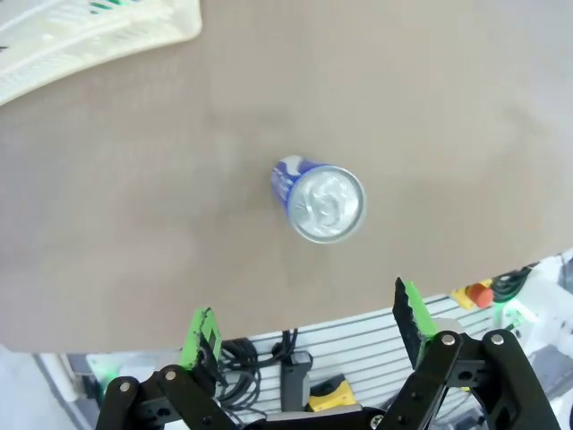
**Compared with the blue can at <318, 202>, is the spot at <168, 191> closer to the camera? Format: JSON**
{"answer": false}

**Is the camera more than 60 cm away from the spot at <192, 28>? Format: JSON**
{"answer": false}

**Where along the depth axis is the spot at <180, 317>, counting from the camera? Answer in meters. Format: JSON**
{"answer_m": 0.357}

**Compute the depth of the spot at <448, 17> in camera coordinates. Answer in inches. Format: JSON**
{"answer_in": 12.4}

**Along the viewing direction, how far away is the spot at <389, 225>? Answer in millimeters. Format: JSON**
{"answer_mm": 367}

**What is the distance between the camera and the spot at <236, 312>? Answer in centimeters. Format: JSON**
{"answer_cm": 36.5}

